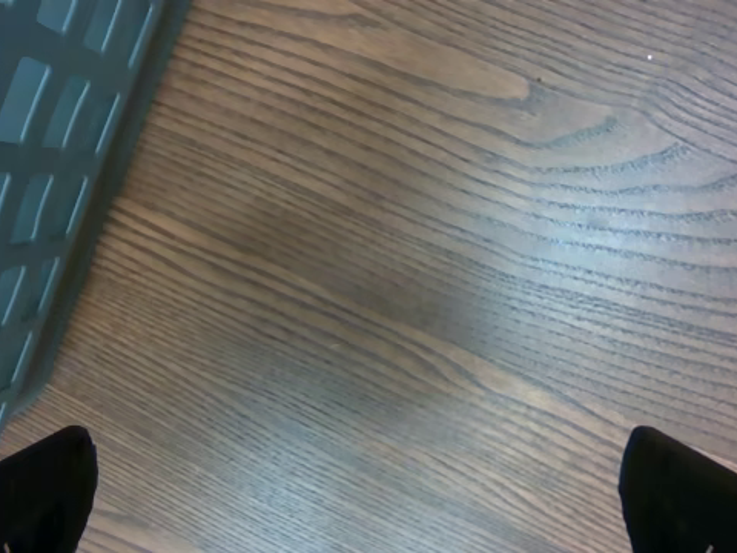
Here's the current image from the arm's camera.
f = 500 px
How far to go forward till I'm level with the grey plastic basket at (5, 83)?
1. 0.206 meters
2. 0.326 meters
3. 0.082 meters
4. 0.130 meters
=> 3
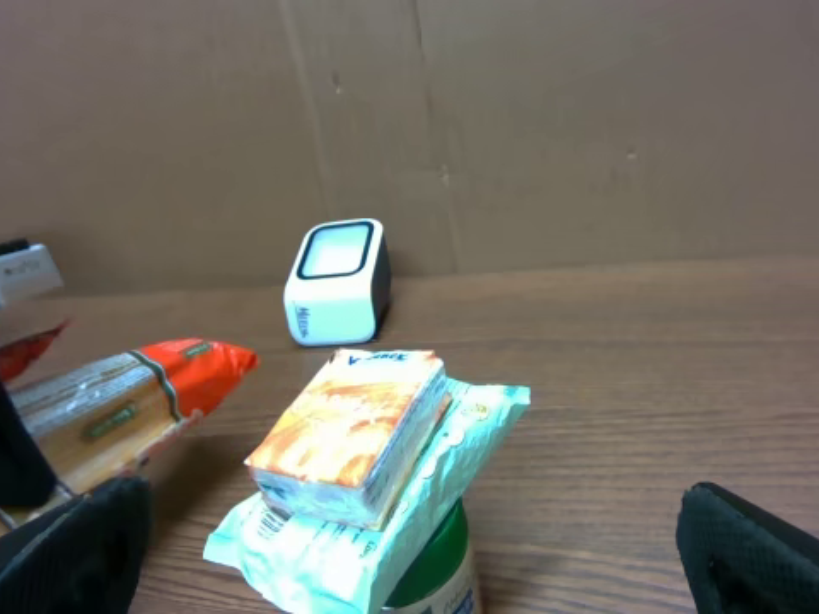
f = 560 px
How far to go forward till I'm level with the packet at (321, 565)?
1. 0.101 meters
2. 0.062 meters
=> 2
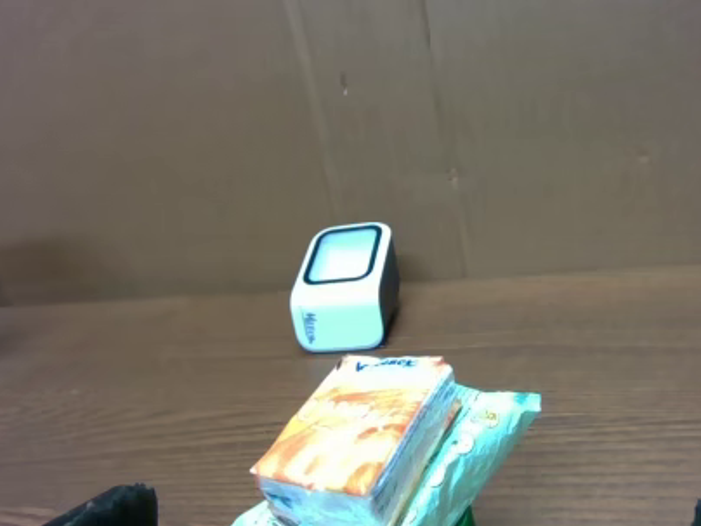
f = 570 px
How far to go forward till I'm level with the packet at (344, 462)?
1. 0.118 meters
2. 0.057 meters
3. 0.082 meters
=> 3
